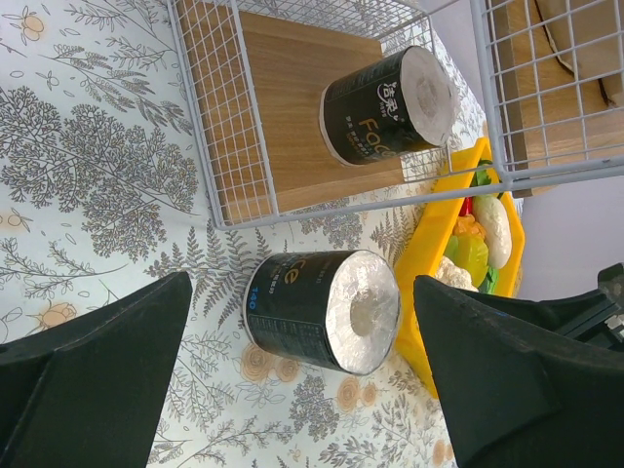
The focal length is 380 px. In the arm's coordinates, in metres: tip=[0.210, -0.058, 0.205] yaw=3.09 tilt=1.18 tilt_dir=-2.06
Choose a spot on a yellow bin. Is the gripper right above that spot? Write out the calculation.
Yellow bin: at (421, 257)
Going straight down, the gripper lands at: (120, 281)
Offset right in the picture ≈ 0.358 m
Offset up in the picture ≈ 0.031 m
Picture right, in the arm's axes = (cos(yaw), sin(yaw)) = (cos(3.09), sin(3.09)) = (-0.999, 0.052)
Picture up, in the arm's axes = (-sin(yaw), cos(yaw)) = (-0.052, -0.999)
Move = offset right × picture right + offset up × picture up = 0.358 × (-0.999, 0.052) + 0.031 × (-0.052, -0.999) = (-0.359, -0.012) m
New position = tip + move = (0.210, -0.058) + (-0.359, -0.012) = (-0.149, -0.070) m
Length of the move = √((-0.359)² + (-0.012)²) = 0.359 m
Lined up (within 0.02 m)? 0.359 ≥ 0.02, so no
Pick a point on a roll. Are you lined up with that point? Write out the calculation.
Roll: at (324, 309)
Going straight down, the gripper lands at: (120, 281)
Offset right in the picture ≈ 0.106 m
Offset up in the picture ≈ -0.020 m
Picture right, in the arm's axes = (cos(yaw), sin(yaw)) = (cos(3.09), sin(3.09)) = (-0.999, 0.052)
Picture up, in the arm's axes = (-sin(yaw), cos(yaw)) = (-0.052, -0.999)
Move = offset right × picture right + offset up × picture up = 0.106 × (-0.999, 0.052) + (-0.020) × (-0.052, -0.999) = (-0.105, 0.025) m
New position = tip + move = (0.210, -0.058) + (-0.105, 0.025) = (0.105, -0.033) m
Length of the move = √((-0.105)² + 0.025²) = 0.108 m
Lined up (within 0.02 m)? 0.108 ≥ 0.02, so no
